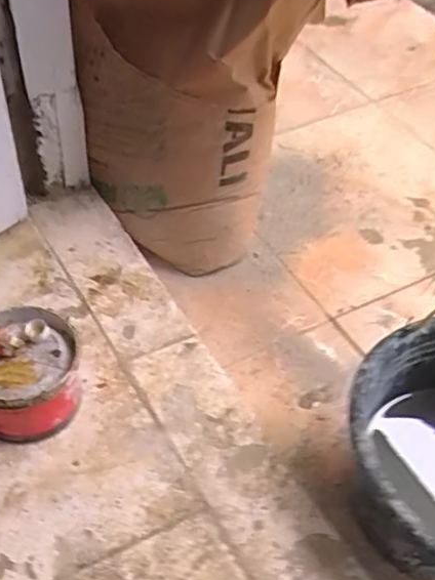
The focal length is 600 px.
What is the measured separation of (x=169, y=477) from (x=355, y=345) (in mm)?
378

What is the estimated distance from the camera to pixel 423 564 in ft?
2.075

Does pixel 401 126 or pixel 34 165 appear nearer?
pixel 34 165

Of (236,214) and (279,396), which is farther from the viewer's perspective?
(236,214)

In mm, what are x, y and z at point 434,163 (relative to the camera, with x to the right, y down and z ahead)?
(356, -204, 1146)

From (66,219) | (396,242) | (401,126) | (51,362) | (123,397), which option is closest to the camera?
(51,362)

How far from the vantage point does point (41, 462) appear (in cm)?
60.9

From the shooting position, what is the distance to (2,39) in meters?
0.701

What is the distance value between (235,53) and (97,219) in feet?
0.890

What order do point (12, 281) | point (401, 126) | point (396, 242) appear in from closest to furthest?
point (12, 281) < point (396, 242) < point (401, 126)

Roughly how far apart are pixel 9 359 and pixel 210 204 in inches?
16.17

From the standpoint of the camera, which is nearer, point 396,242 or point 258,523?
point 258,523

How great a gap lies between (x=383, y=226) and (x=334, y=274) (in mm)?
137

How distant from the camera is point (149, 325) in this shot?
2.477 feet

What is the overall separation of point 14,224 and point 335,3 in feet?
2.825

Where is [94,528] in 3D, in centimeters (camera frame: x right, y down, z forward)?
(-12.3, 24.1, 57.0)

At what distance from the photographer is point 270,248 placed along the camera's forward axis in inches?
38.77

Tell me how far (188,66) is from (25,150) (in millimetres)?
239

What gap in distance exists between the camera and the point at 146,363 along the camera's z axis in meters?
0.712

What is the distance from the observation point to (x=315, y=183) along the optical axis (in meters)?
1.129

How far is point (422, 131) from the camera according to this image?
1195 millimetres

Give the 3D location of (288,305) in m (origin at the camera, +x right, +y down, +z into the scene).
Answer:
(0.099, 0.029, 0.929)

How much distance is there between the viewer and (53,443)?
62.5 cm
